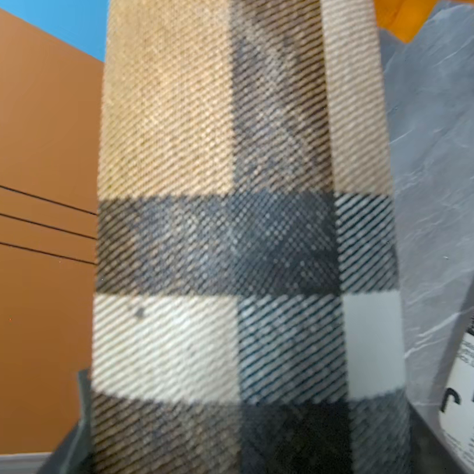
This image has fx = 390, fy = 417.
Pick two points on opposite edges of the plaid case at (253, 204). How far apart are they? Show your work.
Real size ≈ 5.4 cm
Edges: (99, 206), (391, 204)
Size in pixels = sqrt((391 - 99)^2 + (206 - 204)^2) = 292 px
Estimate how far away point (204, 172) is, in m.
0.067
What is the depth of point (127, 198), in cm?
6.9
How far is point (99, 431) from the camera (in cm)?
6.5
